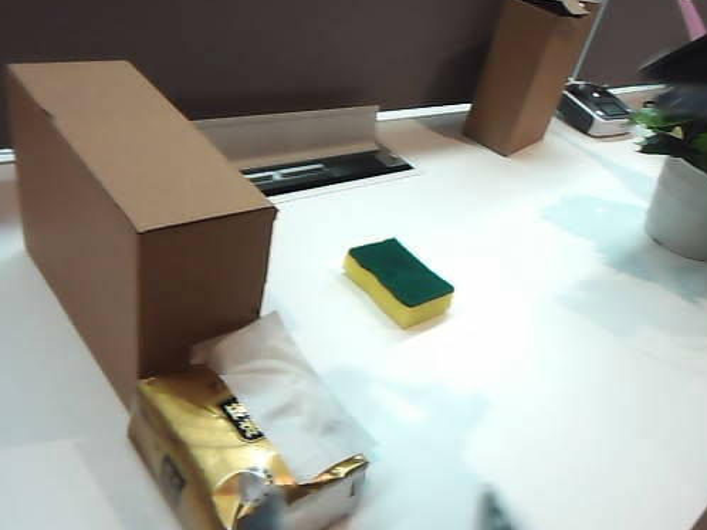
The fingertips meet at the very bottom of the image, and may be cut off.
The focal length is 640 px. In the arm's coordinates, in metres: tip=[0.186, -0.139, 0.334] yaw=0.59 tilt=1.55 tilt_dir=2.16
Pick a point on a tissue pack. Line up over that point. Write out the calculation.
Tissue pack: pixel (247, 456)
Spot straight below the gripper: below the picture
Error right in the picture ~ -0.063 m
Error up in the picture ~ 0.218 m
Picture right, in the arm's axes = (cos(yaw), sin(yaw)) = (cos(0.59), sin(0.59)) = (0.831, 0.556)
Picture up, in the arm's axes = (-sin(yaw), cos(yaw)) = (-0.556, 0.831)
Move = error right * picture right + error up * picture up = -0.063 * (0.831, 0.556) + 0.218 * (-0.556, 0.831) = (-0.174, 0.146) m
Goal = tip + move = (0.186, -0.139) + (-0.174, 0.146) = (0.012, 0.007) m
Distance to move = sqrt((-0.174)**2 + 0.146**2) = 0.227 m
Lined up before the move (within 0.02 m)? 0.227 >= 0.02, so no
